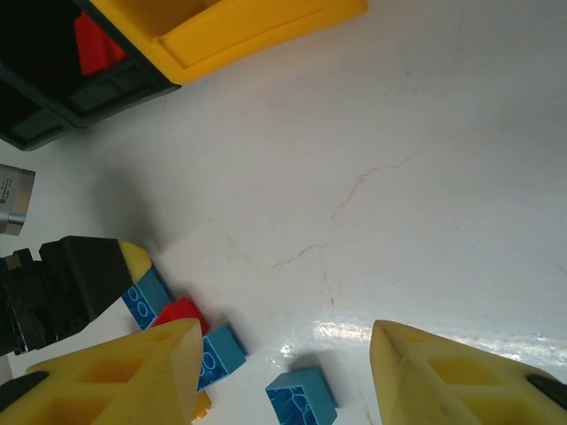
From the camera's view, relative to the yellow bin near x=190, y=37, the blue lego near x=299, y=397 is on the right.
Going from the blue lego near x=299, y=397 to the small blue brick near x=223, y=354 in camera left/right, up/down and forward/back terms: 2.1 inches to the left, 0.7 inches up and 0.9 inches forward.
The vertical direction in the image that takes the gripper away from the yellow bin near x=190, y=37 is down.
